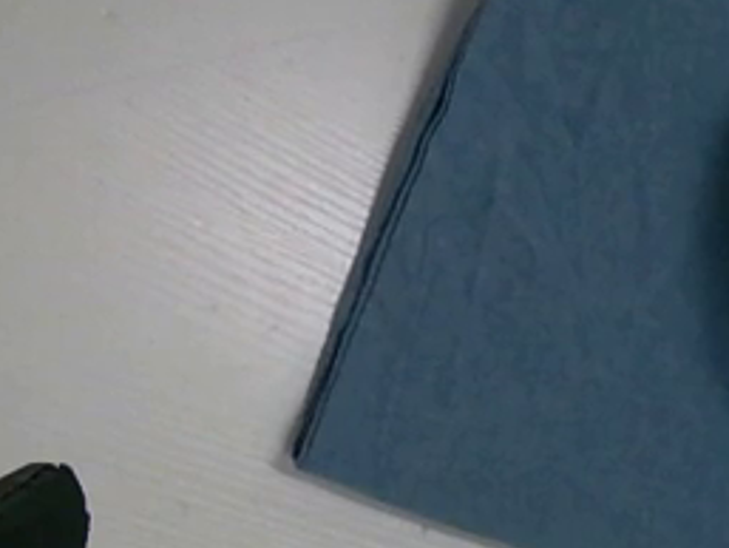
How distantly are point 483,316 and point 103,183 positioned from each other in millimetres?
144

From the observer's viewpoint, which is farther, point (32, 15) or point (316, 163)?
point (316, 163)

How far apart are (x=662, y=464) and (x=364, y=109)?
0.609 feet

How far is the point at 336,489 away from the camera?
0.39 meters

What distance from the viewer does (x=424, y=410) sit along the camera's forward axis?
15.95 inches

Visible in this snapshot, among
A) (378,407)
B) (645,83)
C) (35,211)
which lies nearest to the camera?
(35,211)

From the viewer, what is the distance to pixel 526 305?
42.4cm

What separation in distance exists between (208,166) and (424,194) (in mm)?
79

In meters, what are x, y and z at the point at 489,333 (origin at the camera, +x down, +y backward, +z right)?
(0.023, -0.417, 0.048)

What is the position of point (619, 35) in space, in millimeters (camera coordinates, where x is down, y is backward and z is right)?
(-95, -447, 103)

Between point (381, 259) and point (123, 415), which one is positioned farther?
point (381, 259)

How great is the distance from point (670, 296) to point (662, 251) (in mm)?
19

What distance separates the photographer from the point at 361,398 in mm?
396

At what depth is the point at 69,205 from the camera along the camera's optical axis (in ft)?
1.21

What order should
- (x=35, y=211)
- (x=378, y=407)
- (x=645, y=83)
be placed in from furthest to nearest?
(x=645, y=83)
(x=378, y=407)
(x=35, y=211)

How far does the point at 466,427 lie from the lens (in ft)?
1.35

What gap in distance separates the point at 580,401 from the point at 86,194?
0.20m

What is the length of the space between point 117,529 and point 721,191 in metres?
0.28

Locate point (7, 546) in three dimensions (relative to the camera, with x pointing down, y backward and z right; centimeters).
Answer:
(3.1, -12.7, -4.0)

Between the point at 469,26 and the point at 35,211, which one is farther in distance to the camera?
the point at 469,26

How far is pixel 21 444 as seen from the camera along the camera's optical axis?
0.36m

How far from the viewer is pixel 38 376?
361 mm

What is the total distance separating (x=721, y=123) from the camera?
464 millimetres
